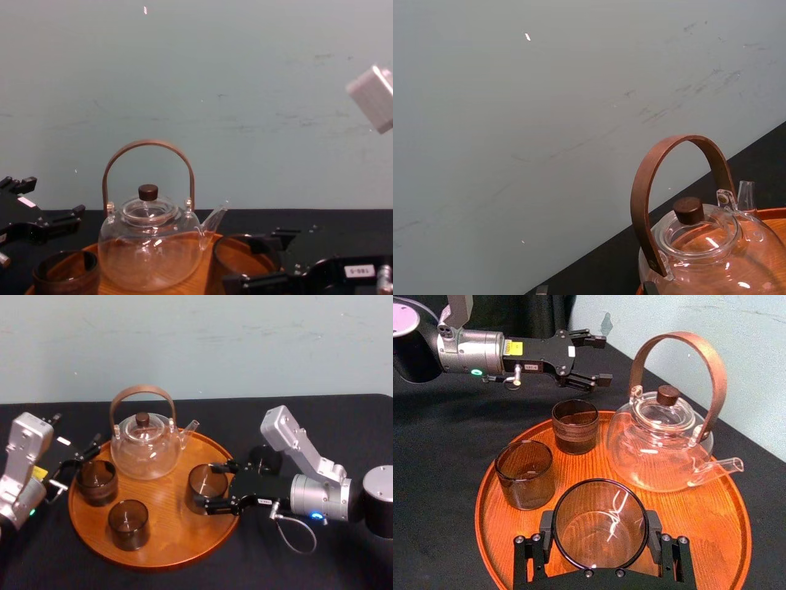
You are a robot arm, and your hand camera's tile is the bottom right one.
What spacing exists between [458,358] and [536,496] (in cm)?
20.7

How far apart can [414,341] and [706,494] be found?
0.418m

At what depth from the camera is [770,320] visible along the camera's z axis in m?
0.349

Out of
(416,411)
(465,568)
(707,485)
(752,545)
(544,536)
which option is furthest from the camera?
(416,411)

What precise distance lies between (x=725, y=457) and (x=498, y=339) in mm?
379

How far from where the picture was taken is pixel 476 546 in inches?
10.44

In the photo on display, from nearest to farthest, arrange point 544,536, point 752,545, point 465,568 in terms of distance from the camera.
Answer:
point 544,536
point 465,568
point 752,545

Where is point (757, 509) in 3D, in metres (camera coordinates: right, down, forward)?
(0.216, 0.082, 0.310)

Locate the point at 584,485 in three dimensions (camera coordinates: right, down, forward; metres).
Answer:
(-0.005, 0.031, 0.188)

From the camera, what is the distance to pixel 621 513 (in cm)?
19.7

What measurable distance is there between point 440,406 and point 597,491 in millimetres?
427

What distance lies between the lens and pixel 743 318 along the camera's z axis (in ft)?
1.253

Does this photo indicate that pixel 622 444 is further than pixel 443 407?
No

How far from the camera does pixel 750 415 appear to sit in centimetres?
41.7

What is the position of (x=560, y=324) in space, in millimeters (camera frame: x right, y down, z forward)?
(-119, -475, 940)

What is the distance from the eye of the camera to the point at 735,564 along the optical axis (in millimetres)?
254

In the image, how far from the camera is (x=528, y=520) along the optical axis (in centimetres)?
28.8

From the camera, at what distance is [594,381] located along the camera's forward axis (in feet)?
1.095

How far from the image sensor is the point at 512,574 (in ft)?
0.784

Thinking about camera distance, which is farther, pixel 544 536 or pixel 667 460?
pixel 667 460

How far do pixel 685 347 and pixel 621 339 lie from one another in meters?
0.253

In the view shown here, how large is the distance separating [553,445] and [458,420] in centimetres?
19.6

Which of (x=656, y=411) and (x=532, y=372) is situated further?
(x=532, y=372)
